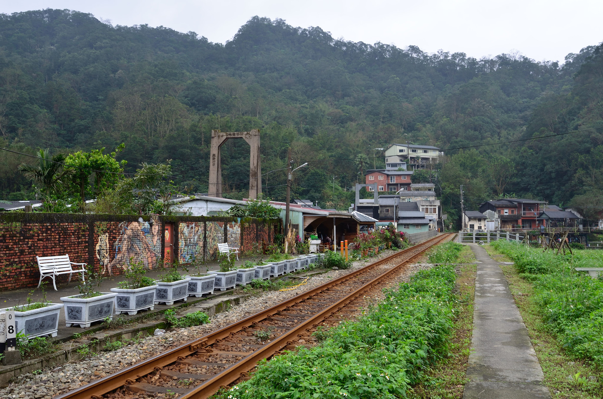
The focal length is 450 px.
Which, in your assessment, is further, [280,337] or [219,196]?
[219,196]

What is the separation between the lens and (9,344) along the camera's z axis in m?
5.61

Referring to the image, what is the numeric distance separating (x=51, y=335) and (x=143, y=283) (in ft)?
8.12

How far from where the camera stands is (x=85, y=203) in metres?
22.4

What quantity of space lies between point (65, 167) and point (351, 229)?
76.7ft

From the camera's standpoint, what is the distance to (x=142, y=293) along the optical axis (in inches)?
340

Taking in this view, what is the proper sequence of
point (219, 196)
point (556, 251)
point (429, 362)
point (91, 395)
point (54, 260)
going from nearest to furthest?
1. point (91, 395)
2. point (429, 362)
3. point (54, 260)
4. point (556, 251)
5. point (219, 196)

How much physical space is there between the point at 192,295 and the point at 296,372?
277 inches

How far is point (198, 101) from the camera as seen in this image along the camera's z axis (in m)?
77.8

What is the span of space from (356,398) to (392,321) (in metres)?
2.56

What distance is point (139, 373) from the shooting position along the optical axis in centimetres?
559

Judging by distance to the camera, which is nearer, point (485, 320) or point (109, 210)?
point (485, 320)

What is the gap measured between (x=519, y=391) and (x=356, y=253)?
21126 millimetres

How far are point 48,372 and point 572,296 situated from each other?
29.4 feet

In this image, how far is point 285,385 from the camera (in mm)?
4305

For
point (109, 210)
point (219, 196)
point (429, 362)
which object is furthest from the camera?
point (219, 196)

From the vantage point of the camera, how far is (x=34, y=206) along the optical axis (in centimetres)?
2558

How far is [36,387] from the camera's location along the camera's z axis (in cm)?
513

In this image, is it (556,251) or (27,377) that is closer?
(27,377)

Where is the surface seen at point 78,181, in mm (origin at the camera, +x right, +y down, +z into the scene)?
(-12493, -996, 25000)

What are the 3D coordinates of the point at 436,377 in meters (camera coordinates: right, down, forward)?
(1.63, 2.15, 5.40)

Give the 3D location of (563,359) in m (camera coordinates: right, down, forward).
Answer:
(3.54, 2.16, 6.04)

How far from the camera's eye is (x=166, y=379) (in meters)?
5.58
